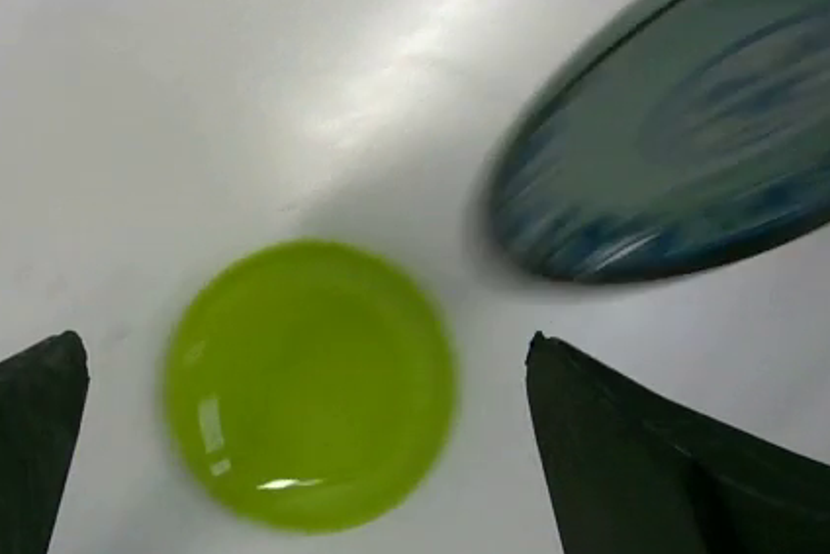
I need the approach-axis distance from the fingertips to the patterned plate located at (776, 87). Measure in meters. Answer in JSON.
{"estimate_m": 0.072}
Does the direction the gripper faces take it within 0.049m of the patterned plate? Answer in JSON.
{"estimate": false}
